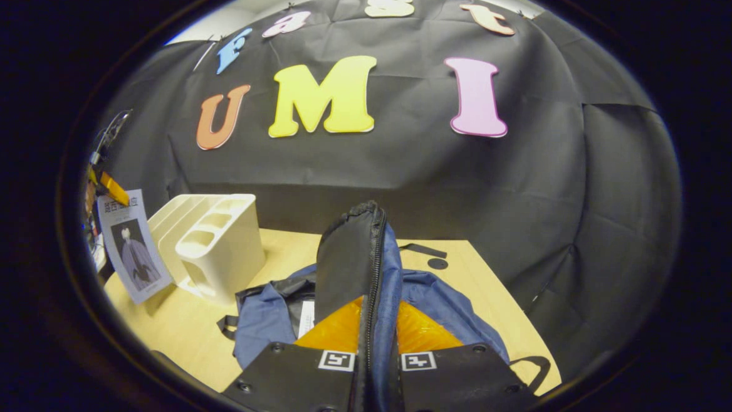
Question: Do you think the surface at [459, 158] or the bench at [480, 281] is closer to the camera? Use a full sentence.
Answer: Of the surface at [459, 158] and the bench at [480, 281], nearest the camera position is the bench at [480, 281].

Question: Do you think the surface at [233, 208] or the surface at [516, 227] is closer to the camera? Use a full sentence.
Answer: Of the surface at [233, 208] and the surface at [516, 227], nearest the camera position is the surface at [233, 208].

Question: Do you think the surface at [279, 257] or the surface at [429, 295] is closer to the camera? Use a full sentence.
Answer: Of the surface at [279, 257] and the surface at [429, 295], nearest the camera position is the surface at [429, 295].

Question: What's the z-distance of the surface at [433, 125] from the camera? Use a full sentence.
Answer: The camera sees the surface at [433, 125] at a depth of 50.3 centimetres.

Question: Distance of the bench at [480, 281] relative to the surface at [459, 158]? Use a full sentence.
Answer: Measured in 3D, the distance from the surface at [459, 158] to the bench at [480, 281] is 37.1 centimetres.

